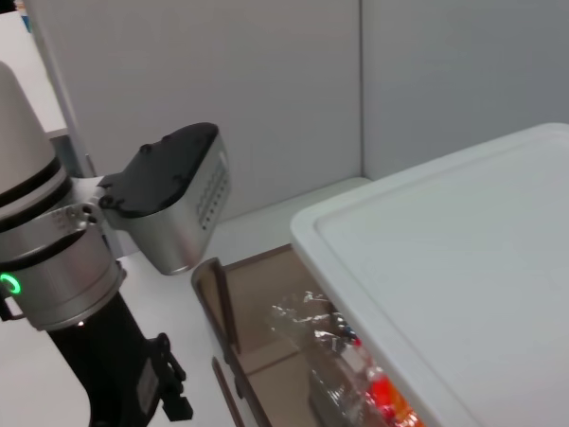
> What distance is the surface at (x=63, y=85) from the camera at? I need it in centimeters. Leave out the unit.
59.7
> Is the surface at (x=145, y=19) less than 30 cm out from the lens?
No.
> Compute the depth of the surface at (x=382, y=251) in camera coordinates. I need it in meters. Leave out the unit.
0.359
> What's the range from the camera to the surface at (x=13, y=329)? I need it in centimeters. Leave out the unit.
60.1
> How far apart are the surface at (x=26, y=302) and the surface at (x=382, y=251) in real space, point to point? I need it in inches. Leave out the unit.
7.9
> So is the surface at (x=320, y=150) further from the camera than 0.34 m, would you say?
Yes.
